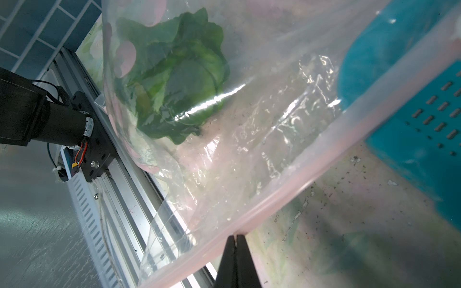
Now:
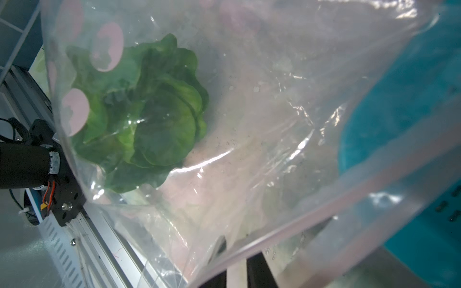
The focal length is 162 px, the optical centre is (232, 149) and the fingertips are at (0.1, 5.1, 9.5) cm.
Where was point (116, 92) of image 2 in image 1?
[157, 45]
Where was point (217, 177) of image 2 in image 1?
[230, 145]
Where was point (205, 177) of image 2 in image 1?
[218, 146]
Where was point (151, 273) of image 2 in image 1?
[158, 223]
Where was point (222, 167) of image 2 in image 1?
[235, 136]
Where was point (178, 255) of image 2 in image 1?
[186, 211]
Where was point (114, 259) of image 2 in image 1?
[130, 214]
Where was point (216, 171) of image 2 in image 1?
[230, 140]
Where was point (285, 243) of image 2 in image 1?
[287, 207]
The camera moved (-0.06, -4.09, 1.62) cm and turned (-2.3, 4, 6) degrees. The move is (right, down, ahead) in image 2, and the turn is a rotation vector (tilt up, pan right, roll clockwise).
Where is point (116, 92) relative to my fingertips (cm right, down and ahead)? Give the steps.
Same point in image 1: (157, 45)
Lens distortion: small, but non-square pixels can throw off triangulation
Depth by eye ≈ 14.4 cm
Right of the camera ≈ -10.4 cm
Down from the camera ≈ -4.7 cm
Offset = (right, down, depth) - fingertips = (-10.4, -4.7, 14.4) - (0.1, 5.1, 9.5) = (-10.5, -9.8, 4.9) cm
If I closed now, would that point be between the fingertips? no
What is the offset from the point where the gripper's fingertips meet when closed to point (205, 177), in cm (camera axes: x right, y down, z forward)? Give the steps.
Same point in image 1: (218, 146)
Lens distortion: small, but non-square pixels can throw off triangulation
Depth by eye ≈ 19.1 cm
Right of the camera ≈ -3.3 cm
Down from the camera ≈ 3.1 cm
Offset = (right, down, depth) - fingertips = (-3.3, 3.1, 19.1) - (0.1, 5.1, 9.5) = (-3.4, -2.0, 9.6) cm
If I closed now, would that point be between the fingertips? no
